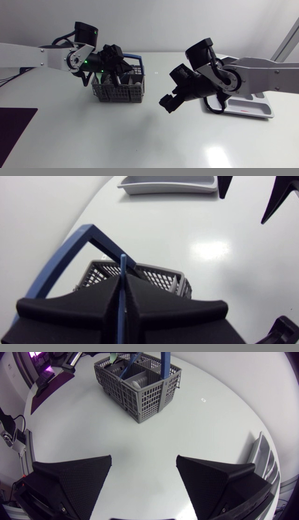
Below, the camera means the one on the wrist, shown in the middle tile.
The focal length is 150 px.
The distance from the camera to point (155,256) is 0.336 m.
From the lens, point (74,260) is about 0.430 m away.
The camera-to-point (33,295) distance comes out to 0.076 m.
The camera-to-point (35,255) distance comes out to 0.430 m.
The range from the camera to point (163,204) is 0.423 m.
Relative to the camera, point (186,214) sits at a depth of 0.369 m.
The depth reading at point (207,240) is 0.308 m.
